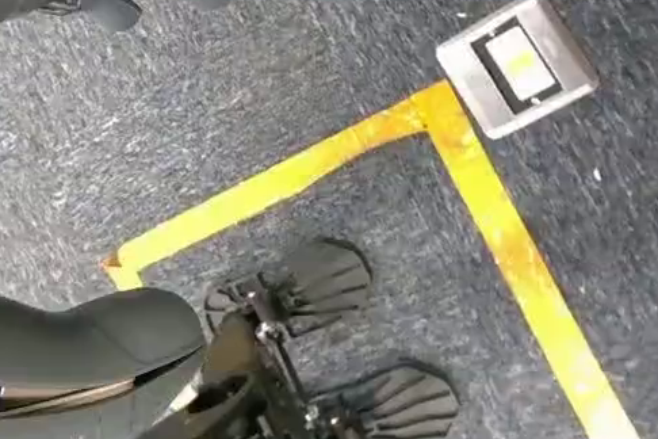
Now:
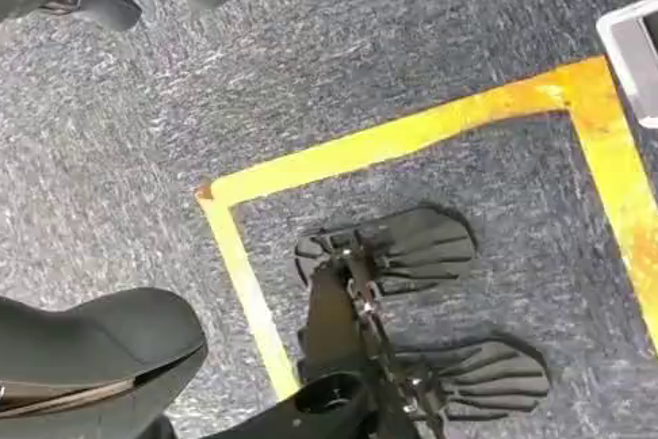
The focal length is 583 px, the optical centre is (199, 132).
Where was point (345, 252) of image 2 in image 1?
[250, 296]
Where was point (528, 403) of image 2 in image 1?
[442, 426]
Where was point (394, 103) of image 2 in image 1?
[279, 146]
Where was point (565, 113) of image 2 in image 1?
[425, 134]
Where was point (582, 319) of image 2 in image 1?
[475, 330]
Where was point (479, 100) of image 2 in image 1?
[352, 133]
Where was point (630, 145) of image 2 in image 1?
[482, 156]
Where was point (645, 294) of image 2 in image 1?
[521, 295]
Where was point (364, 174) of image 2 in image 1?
[261, 218]
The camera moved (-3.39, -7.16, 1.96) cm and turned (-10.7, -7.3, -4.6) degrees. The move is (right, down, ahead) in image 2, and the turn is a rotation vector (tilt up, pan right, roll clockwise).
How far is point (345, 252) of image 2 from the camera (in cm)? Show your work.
In image 1: (250, 296)
Lens distortion: small
With the camera's turn undone = (250, 296) rotated by (10.7, 7.3, 4.6) degrees = (314, 191)
Parallax in y = 191 − 252 = -61 px
Pixels from centre = 191 − 132 = 59 px
Depth = (focal length × move down − pixels from centre × move ahead) ÷ parallax = (583 × (-7.16) − 59 × 1.96) ÷ (-61) = (-4174.28 − 115.64) ÷ (-61) = -4289.92 ÷ (-61) = 70.3 cm
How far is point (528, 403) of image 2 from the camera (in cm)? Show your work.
In image 1: (442, 426)
Lens distortion: small
With the camera's turn undone = (442, 426) rotated by (10.7, 7.3, 4.6) degrees = (491, 333)
Parallax in y = 333 − 403 = -70 px
Pixels from centre = 333 − 132 = 201 px
Depth = (focal length × move down − pixels from centre × move ahead) ÷ parallax = (583 × (-7.16) − 201 × 1.96) ÷ (-70) = (-4174.28 − 393.96) ÷ (-70) = -4568.24 ÷ (-70) = 65.3 cm
